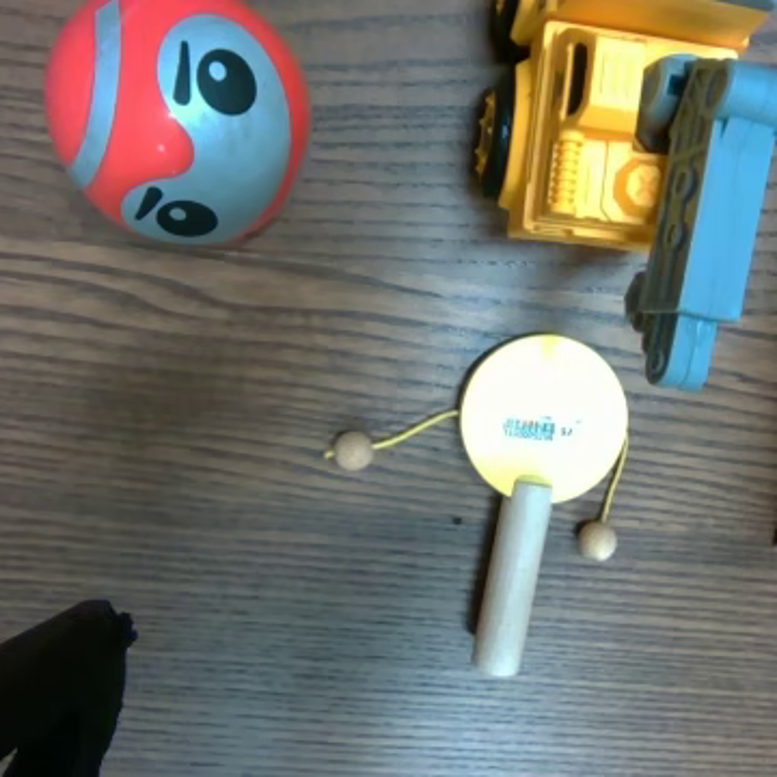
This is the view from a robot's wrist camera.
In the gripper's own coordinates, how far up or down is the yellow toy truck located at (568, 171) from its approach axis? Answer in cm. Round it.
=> up 5
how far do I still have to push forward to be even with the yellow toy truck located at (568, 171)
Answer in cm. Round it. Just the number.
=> 9
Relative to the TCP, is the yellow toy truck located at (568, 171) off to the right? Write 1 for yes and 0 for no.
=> 1
